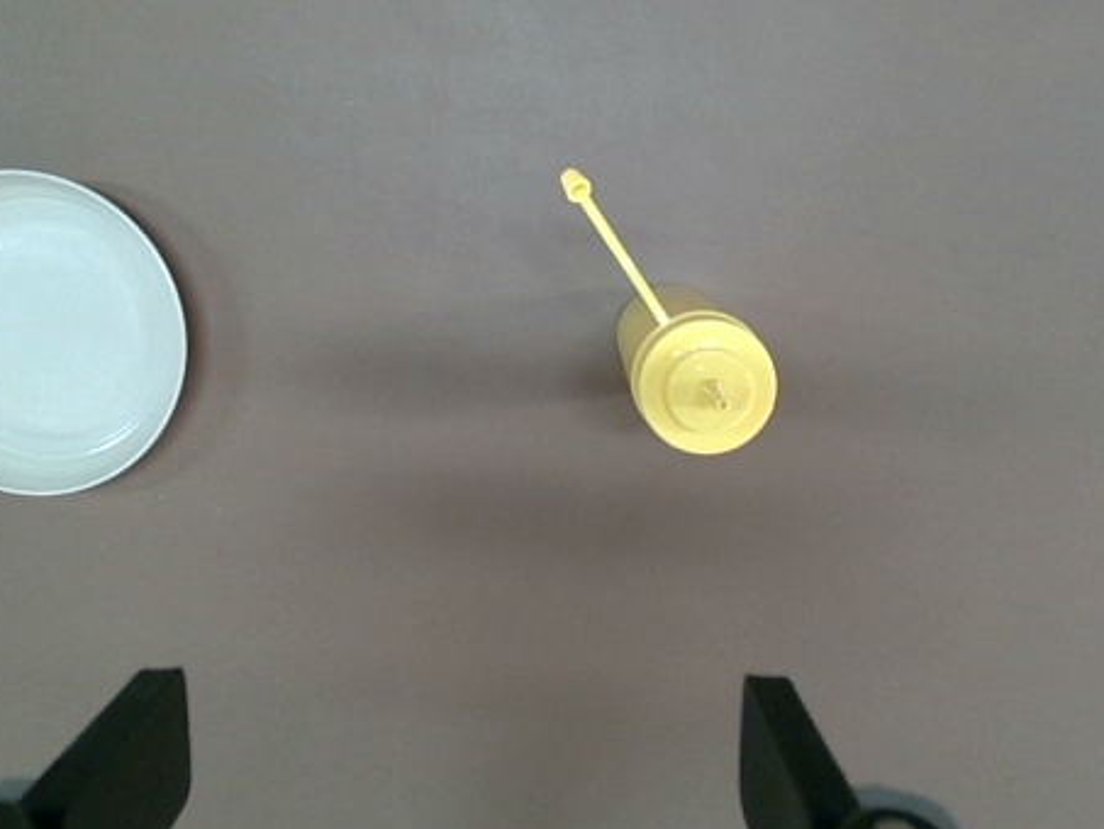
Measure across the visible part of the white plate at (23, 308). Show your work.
True size ≈ 19.8 cm
Opposite edges: (24, 171), (24, 493)
Size in pixels = 493 − 171 = 322 px
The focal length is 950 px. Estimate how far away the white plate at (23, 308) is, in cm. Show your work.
Distance from the camera = focal length × true size / size in pixels = 950 × 19.8 / 322 = 58.4 cm
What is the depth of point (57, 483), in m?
0.583
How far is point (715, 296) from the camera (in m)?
0.573
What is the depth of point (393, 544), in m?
0.604
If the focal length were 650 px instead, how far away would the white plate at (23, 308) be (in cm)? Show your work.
Distance from the camera = focal length × true size / size in pixels = 650 × 19.8 / 322 = 40.0 cm
